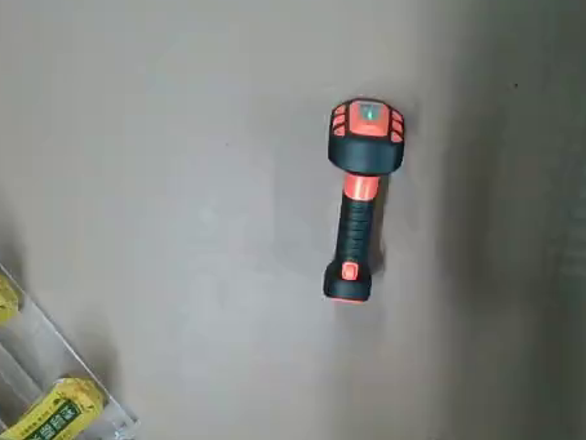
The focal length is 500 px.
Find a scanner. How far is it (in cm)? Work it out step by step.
Position in the image: (353, 201)
Edge pixels: (353, 301), (369, 98)
Apparent span = sqrt((369 - 353)^2 + (301 - 98)^2) = 204 px
Real span: about 19.6 cm
Depth = focal length * real span / apparent span = 500 * 19.6 / 204 = 48.0 cm
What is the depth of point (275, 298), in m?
0.573
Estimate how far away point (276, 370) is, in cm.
59.8
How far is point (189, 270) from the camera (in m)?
0.571
